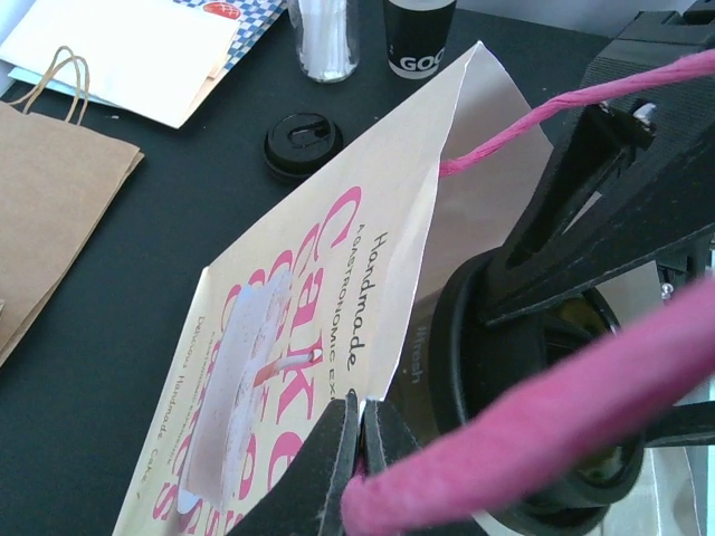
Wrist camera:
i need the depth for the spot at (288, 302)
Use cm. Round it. 18 cm
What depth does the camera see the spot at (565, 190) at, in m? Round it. 0.12 m
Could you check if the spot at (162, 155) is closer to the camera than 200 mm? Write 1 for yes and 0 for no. 0
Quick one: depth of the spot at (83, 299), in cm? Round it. 41 cm
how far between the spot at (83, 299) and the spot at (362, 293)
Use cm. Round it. 38 cm
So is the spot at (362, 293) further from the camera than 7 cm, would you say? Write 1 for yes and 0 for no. 1
